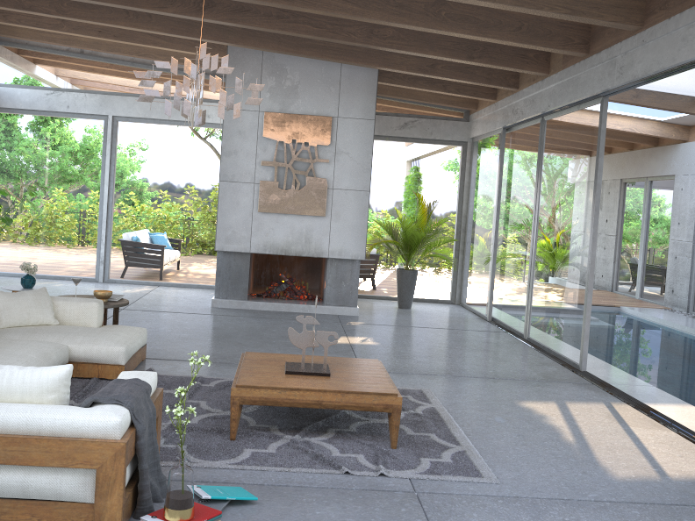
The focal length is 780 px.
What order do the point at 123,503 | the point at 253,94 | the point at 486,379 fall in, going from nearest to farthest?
1. the point at 123,503
2. the point at 253,94
3. the point at 486,379

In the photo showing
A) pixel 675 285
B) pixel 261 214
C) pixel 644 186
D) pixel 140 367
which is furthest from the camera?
pixel 644 186

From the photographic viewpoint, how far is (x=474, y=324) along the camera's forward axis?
35.2 feet

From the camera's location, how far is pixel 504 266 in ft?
35.4

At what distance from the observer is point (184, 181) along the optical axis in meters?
12.5

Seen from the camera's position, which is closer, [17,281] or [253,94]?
[253,94]

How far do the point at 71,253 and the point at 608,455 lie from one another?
9.67 metres

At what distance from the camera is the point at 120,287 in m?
12.0

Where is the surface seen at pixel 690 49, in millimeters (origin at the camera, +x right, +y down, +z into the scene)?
(2527, -1558, 5760)

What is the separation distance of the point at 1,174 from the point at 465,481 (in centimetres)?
1035

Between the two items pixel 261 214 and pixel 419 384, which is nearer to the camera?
pixel 419 384

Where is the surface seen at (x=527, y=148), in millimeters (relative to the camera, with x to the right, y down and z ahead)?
(2317, -1440, 10026)

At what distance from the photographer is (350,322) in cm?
1005

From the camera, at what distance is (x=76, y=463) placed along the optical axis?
3.28 m

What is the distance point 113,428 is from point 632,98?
1025 cm

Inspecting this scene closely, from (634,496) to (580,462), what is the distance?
0.56 metres

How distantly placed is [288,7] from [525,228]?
4.28 meters

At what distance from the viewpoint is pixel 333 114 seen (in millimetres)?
10454

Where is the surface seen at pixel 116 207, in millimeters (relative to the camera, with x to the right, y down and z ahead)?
(-3727, -856, 12433)

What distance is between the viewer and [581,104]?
8.23 m

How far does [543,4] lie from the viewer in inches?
253

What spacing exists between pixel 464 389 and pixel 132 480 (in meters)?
3.62

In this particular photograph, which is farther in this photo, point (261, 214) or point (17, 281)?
point (17, 281)
